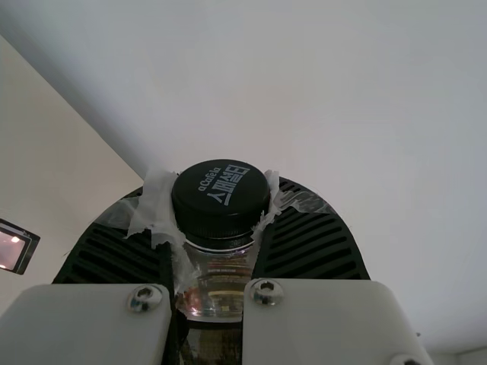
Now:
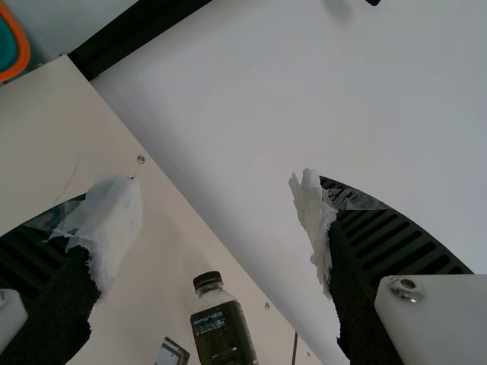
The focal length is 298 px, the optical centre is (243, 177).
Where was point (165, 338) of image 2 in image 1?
[2, 221]
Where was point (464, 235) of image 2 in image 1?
[334, 116]
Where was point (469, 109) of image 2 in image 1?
out of view
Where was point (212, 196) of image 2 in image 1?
[64, 59]
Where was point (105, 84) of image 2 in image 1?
out of view
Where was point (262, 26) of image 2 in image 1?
out of view
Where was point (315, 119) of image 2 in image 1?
out of view
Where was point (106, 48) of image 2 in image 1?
out of view
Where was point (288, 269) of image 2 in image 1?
[168, 155]
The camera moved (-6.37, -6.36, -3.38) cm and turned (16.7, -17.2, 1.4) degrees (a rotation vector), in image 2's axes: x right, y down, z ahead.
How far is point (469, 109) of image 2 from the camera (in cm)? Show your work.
Same point in image 1: out of view, so can't triangulate
Estimated depth ≈ 36.8 cm
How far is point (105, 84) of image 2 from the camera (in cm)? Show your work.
Same point in image 1: out of view, so can't triangulate
Estimated depth ≈ 45.5 cm
